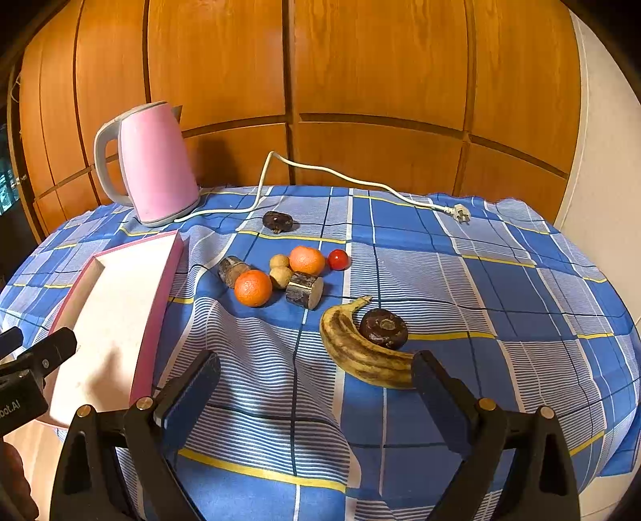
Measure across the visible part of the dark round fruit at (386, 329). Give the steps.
Real size ≈ 4.5 cm
Endpoints: (362, 317), (407, 340)
Size in the image = √((407 - 362)² + (340 - 317)²) = 51 px
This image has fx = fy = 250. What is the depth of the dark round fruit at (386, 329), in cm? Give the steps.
Depth = focal length · real size / size in the image = 250 · 4.5 / 51 = 22.1 cm
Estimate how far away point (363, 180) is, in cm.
51.1
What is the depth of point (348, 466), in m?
0.12
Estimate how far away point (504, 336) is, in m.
0.21
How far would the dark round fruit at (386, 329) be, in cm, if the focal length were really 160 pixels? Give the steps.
Depth = focal length · real size / size in the image = 160 · 4.5 / 51 = 14.1 cm
